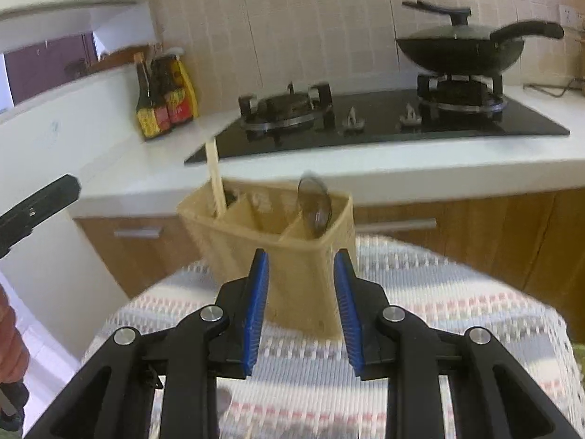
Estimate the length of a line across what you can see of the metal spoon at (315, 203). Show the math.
True size ≈ 2.9 cm
Edges: (300, 208), (331, 200)
Size in the image = √((331 − 300)² + (208 − 200)²) = 32 px
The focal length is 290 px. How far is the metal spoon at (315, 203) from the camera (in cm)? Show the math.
Distance = focal length × true size / size in the image = 290 × 2.9 / 32 = 26.3 cm
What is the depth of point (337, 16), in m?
0.767
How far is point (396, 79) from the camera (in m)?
0.834
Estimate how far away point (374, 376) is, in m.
0.063
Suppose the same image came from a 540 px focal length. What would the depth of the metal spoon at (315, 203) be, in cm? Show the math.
Distance = focal length × true size / size in the image = 540 × 2.9 / 32 = 48.9 cm
